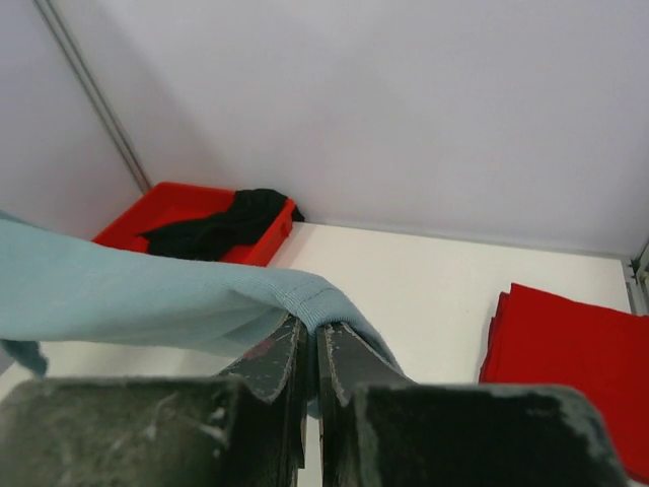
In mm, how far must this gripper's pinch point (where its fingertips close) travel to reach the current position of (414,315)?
618

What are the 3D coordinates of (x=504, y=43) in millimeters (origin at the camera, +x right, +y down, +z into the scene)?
(277, -313, 604)

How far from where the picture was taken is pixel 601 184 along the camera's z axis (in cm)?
69.7

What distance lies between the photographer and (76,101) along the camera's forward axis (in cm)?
91.4

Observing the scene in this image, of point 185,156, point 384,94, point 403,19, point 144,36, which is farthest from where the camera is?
point 185,156

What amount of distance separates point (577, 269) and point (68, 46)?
116.4cm

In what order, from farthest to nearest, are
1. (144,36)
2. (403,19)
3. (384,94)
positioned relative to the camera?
(144,36) → (384,94) → (403,19)

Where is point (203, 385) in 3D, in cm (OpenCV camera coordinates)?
(-1.0, 1.2, 3.4)

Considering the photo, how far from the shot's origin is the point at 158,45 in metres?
0.814

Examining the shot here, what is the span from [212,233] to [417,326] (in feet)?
1.578

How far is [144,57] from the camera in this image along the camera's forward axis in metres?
0.845

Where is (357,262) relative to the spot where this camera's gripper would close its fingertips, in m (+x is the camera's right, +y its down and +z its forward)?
(0.075, 0.013, 0.710)

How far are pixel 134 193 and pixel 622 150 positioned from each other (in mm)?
1121

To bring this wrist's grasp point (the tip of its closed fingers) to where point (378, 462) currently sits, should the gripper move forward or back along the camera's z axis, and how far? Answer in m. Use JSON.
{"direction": "back", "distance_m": 0.118}

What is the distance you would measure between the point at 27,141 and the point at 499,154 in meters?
0.957

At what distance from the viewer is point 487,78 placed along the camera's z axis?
0.646 m

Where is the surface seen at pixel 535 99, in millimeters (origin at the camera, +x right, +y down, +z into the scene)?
(346, -240, 643)

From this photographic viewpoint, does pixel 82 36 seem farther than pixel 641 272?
Yes

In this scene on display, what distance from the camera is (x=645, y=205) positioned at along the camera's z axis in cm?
69.7

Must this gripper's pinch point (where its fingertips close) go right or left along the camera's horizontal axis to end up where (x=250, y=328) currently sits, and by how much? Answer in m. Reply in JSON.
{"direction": "left", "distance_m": 0.028}

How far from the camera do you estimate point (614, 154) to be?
65.8cm

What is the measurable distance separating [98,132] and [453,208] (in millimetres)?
871

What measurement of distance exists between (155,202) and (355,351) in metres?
1.111

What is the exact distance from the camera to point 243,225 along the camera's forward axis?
0.911m

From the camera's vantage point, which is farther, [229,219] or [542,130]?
[229,219]

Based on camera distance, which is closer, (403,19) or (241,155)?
(403,19)

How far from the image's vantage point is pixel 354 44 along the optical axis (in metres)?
0.681
